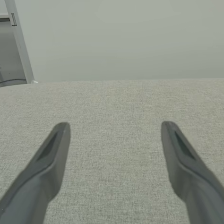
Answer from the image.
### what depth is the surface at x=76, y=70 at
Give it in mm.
736 mm.

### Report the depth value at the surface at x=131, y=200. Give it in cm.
It's 23 cm away.

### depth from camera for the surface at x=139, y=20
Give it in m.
Maybe 0.62 m.

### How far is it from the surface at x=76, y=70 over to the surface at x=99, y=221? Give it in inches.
Close to 23 in.

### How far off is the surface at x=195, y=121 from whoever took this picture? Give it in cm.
32 cm, roughly.

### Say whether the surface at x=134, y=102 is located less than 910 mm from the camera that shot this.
Yes.

